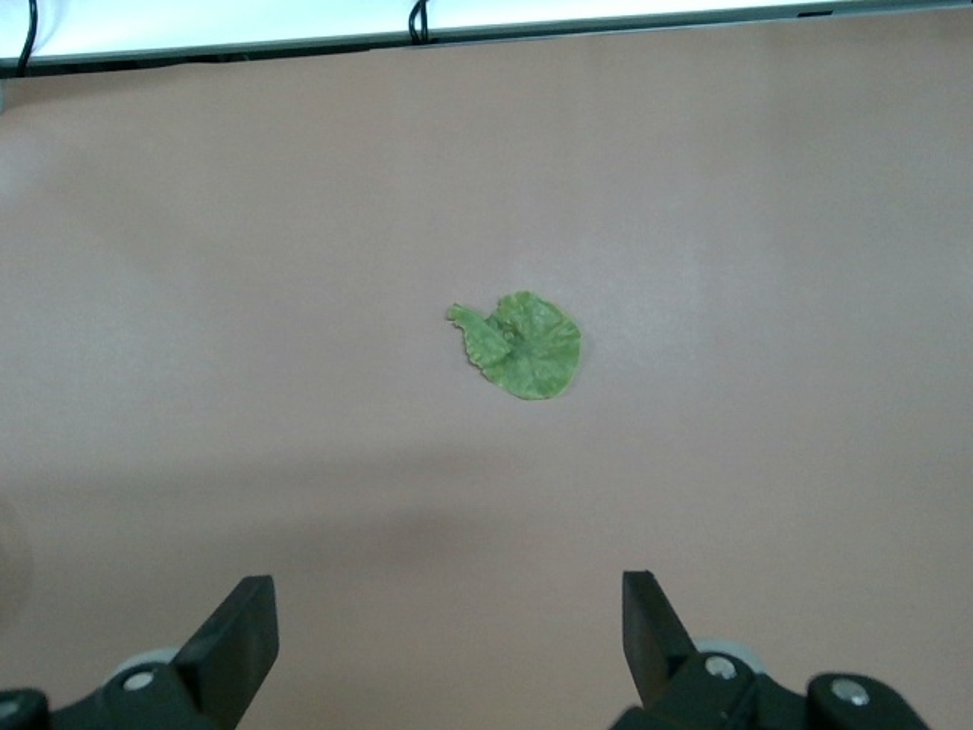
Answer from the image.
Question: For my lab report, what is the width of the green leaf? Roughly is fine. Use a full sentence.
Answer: The breadth of the green leaf is about 10 centimetres.

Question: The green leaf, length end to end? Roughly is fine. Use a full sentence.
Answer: The object referred to as the green leaf is roughly 15 centimetres long.

